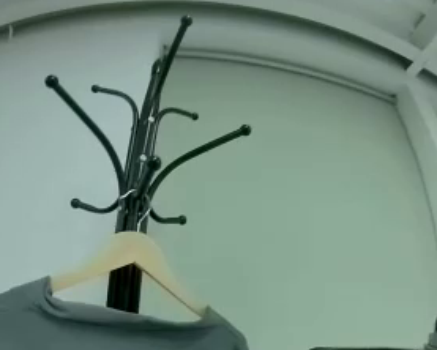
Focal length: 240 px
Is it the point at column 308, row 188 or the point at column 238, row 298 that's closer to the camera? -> The point at column 238, row 298.
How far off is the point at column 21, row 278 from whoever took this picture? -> 56.2 centimeters.
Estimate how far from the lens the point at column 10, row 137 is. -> 84.0 centimeters.
